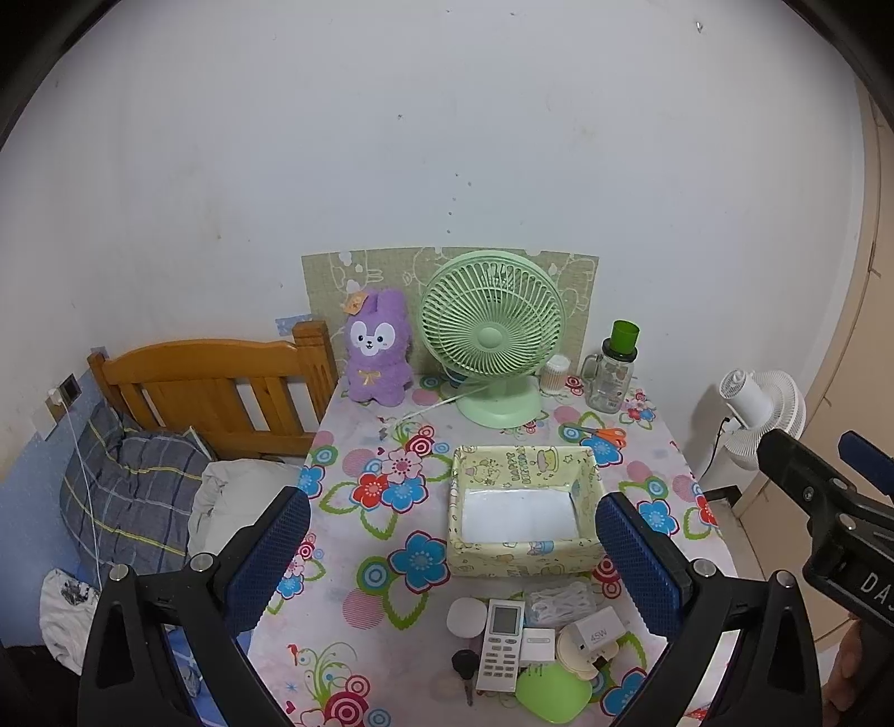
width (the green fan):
20.5 cm
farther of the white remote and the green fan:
The green fan
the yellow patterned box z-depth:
47.6 cm
